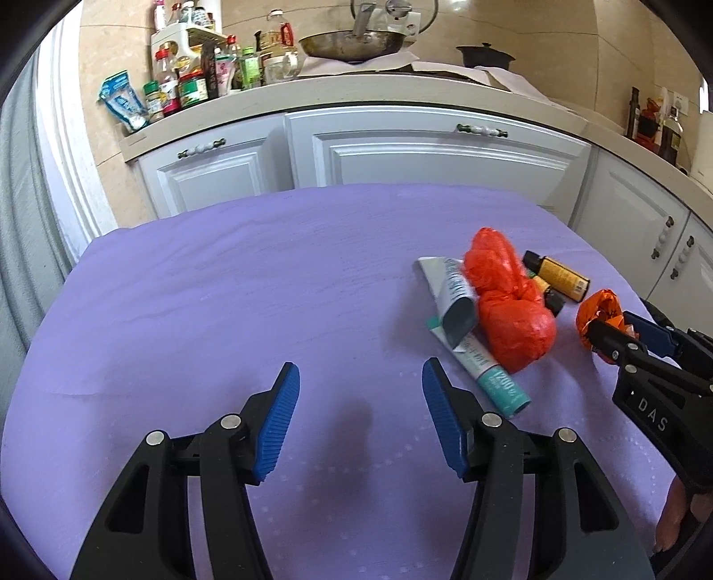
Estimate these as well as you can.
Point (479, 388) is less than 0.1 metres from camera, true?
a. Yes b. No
b
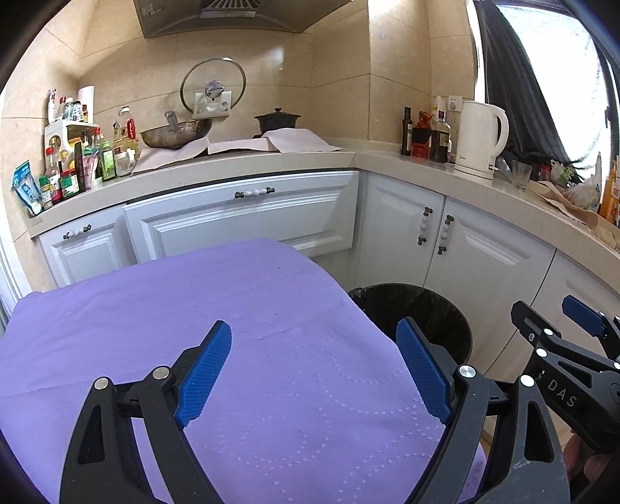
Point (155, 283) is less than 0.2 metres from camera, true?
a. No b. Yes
a
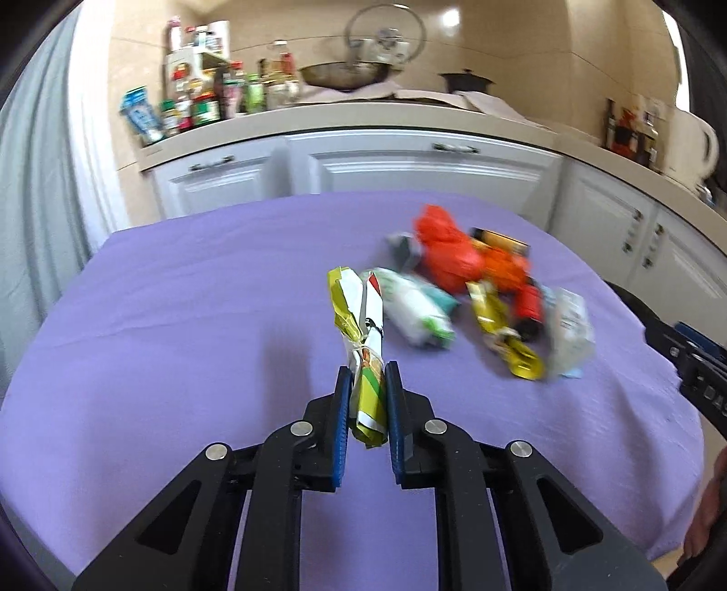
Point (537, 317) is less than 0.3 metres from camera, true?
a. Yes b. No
a
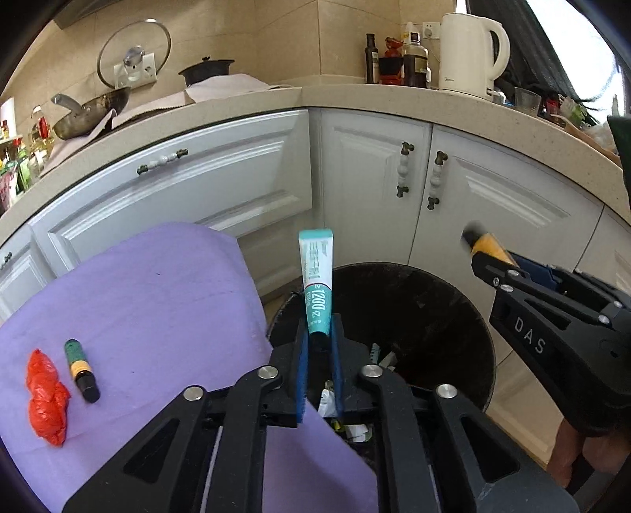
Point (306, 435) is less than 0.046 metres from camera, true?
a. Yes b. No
b
